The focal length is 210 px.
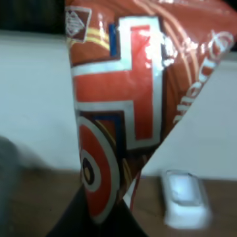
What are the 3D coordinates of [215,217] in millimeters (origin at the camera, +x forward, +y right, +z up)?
(590, 253, -261)

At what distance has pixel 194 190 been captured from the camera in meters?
0.551

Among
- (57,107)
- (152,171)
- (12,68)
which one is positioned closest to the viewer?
(12,68)

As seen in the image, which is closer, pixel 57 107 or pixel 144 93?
pixel 144 93

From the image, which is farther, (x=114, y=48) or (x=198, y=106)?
(x=198, y=106)

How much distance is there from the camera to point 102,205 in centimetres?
7.1

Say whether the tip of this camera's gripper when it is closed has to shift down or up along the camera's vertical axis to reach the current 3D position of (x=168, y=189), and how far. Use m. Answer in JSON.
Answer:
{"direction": "down", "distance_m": 0.142}

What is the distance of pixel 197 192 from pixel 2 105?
52.5 centimetres

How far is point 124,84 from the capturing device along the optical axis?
0.211ft

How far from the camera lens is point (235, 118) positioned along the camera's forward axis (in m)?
0.557

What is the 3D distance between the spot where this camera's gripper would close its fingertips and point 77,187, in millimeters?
530

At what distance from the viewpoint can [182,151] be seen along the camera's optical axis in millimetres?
611

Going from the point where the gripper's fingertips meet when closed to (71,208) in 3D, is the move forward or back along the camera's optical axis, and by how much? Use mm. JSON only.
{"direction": "back", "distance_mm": 27}

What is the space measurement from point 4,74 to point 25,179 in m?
0.304

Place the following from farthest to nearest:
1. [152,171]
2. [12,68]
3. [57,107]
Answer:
1. [152,171]
2. [57,107]
3. [12,68]

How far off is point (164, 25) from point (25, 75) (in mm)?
455

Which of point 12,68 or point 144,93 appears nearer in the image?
point 144,93

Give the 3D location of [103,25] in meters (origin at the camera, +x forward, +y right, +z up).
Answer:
(0.062, -0.005, 0.027)

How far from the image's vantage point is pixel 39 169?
61.9 cm

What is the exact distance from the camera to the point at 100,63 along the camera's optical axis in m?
0.063

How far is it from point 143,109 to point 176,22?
0.027m

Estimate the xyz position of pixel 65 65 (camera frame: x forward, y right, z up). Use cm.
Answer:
(45.0, -11.4, 11.4)

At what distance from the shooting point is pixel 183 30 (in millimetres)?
66

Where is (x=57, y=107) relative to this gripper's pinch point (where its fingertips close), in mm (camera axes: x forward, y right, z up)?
(416, -137, 60)

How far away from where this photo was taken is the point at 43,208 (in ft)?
1.720

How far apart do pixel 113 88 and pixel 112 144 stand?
0.057ft
